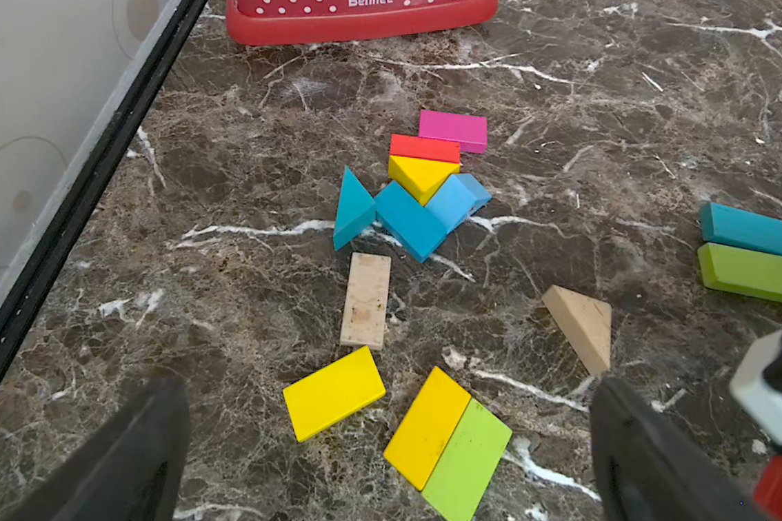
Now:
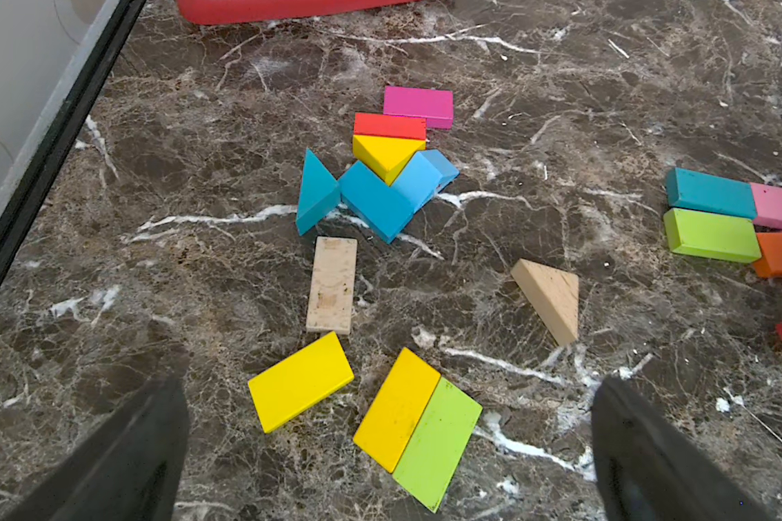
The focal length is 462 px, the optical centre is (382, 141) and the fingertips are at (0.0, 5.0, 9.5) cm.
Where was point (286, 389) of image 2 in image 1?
[318, 399]
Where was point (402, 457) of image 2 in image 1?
[431, 476]
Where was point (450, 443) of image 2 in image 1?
[479, 465]
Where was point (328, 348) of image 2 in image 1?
[361, 362]
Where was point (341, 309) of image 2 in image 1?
[374, 325]
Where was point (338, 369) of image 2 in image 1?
[370, 383]
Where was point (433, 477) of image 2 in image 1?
[462, 498]
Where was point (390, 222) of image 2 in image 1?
[423, 243]
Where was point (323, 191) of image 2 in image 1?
[359, 208]
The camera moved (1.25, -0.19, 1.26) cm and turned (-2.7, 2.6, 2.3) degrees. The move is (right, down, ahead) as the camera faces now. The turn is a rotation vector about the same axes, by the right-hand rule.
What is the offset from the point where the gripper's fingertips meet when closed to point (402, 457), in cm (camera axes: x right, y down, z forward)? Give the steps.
Same point in image 1: (431, 476)
Lens distortion: small
Without the rotation = (431, 476) rotated by (2.7, -2.6, -2.3) degrees = (421, 441)
Shift in x = 421 - 402 = 19 px
Pixels from centre = 421 - 382 = 39 px
Depth = (focal length · move right - pixels from centre · move ahead) / shift = (462 · 1.25 - 39 · 1.26) / 19 = (577.5 - 49.14) / 19 = 528.36 / 19 = 27.8 cm
Right of the camera ≈ 1.2 cm
Down from the camera ≈ 17.8 cm
From the fingertips = (right, down, depth) - fingertips = (1.2, 17.8, 27.8) - (0.0, 5.0, 9.5) = (1.2, 12.8, 18.3) cm
Would the fingertips close on that exact spot? no
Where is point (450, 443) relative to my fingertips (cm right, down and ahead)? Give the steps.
Same point in image 1: (479, 465)
Lens distortion: small
Without the rotation = (479, 465) rotated by (2.7, -2.6, -2.3) degrees = (467, 427)
Shift in x = 467 - 450 = 17 px
Pixels from centre = 467 - 382 = 85 px
Depth = (focal length · move right - pixels from centre · move ahead) / shift = (462 · 1.25 - 85 · 1.26) / 17 = (577.5 - 107.1) / 17 = 470.4 / 17 = 27.7 cm
Right of the camera ≈ 4.1 cm
Down from the camera ≈ 17.0 cm
From the fingertips = (right, down, depth) - fingertips = (4.1, 17.0, 27.7) - (0.0, 5.0, 9.5) = (4.1, 12.0, 18.2) cm
Would the fingertips close on that exact spot? no
